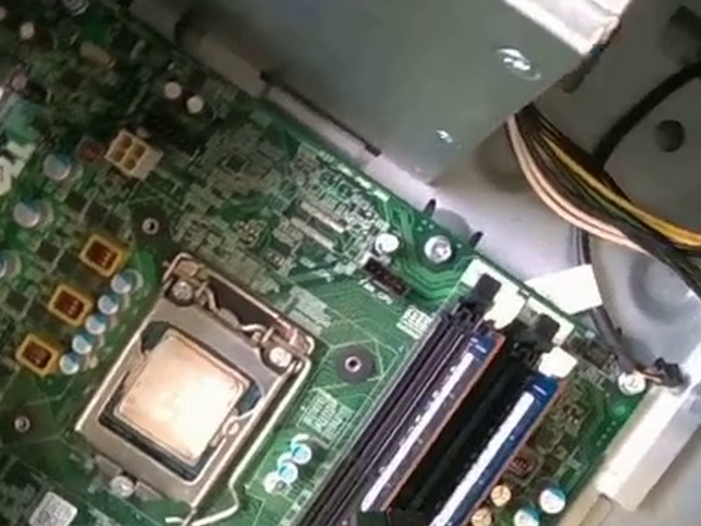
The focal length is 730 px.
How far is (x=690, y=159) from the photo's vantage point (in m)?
0.234

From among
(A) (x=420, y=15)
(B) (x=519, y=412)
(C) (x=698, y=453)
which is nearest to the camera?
(A) (x=420, y=15)

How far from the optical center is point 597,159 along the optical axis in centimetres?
23.0

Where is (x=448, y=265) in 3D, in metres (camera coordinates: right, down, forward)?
(0.030, 0.001, 0.224)

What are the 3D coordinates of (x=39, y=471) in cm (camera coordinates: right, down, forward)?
(-9.9, 6.6, 22.3)

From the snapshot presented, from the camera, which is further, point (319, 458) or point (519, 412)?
point (319, 458)

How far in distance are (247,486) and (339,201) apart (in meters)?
0.093

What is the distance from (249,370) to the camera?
0.712 ft

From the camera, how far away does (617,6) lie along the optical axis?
0.080m

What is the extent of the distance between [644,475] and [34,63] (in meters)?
0.230

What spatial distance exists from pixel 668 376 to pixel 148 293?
16.1 centimetres

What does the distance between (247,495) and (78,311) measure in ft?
0.253

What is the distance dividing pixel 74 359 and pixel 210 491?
0.058m

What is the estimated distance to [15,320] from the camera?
22.2cm

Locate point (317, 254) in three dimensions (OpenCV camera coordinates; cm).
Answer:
(-1.0, -0.2, 22.3)

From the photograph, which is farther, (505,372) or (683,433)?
(683,433)

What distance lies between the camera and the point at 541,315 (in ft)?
0.687

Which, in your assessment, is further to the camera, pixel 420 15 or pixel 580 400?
pixel 580 400

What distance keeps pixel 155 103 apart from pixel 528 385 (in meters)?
0.138

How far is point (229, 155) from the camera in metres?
0.222

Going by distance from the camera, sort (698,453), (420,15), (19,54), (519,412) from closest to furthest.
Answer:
(420,15) → (519,412) → (19,54) → (698,453)

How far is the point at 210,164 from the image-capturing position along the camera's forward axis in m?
0.222

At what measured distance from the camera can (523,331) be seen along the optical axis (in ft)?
0.689
